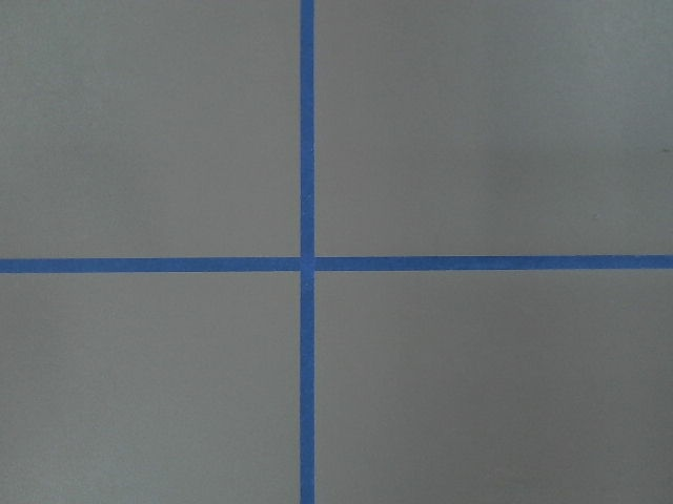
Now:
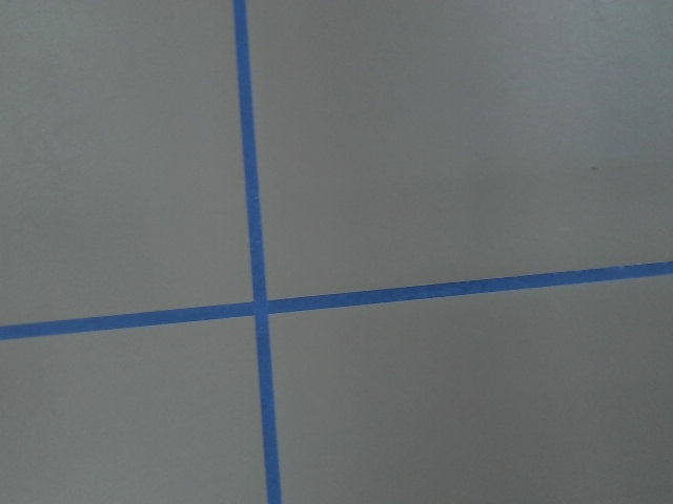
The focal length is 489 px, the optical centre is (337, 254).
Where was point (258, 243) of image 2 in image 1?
[309, 197]
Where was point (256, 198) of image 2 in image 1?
[311, 151]
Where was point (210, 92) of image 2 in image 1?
[272, 34]
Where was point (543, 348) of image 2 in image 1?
[592, 331]
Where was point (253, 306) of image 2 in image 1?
[300, 261]
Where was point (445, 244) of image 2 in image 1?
[503, 215]
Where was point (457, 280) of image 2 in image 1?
[512, 254]
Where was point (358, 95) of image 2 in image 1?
[427, 49]
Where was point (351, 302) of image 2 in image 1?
[401, 267]
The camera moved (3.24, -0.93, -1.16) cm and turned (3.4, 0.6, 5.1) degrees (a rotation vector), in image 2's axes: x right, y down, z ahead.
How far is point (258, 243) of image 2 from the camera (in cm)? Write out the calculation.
Same point in image 1: (309, 197)
Lens distortion: small
Corrected for the turn = (309, 197) rotated by (-3.4, -0.6, -5.1) degrees = (300, 229)
Disparity in x = 300 − 258 = 42 px
Pixels from centre = 300 − 337 = -37 px
Depth = (focal length × move right − pixels from centre × move ahead) ÷ disparity = (489 × 3.24 − (-37) × (-1.16)) ÷ 42 = (1584.36 − 42.92) ÷ 42 = 1541.44 ÷ 42 = 36.7 cm
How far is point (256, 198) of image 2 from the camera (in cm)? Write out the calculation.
Same point in image 1: (311, 151)
Lens distortion: small
Corrected for the turn = (311, 151) rotated by (-3.4, -0.6, -5.1) degrees = (298, 184)
Disparity in x = 298 − 256 = 42 px
Pixels from centre = 298 − 337 = -39 px
Depth = (focal length × move right − pixels from centre × move ahead) ÷ disparity = (489 × 3.24 − (-39) × (-1.16)) ÷ 42 = (1584.36 − 45.24) ÷ 42 = 1539.12 ÷ 42 = 36.6 cm
